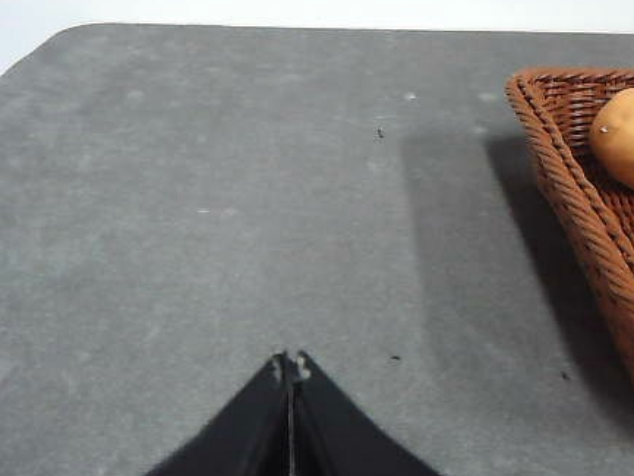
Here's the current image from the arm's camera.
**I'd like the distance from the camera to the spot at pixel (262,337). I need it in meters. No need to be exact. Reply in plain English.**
The spot at pixel (262,337) appears at a camera distance of 0.31 m.

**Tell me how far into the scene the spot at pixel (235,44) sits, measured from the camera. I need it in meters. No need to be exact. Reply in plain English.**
The spot at pixel (235,44) has a depth from the camera of 0.68 m.

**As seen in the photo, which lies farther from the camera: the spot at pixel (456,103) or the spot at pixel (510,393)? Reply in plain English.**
Between the spot at pixel (456,103) and the spot at pixel (510,393), the object deeper in the scene is the spot at pixel (456,103).

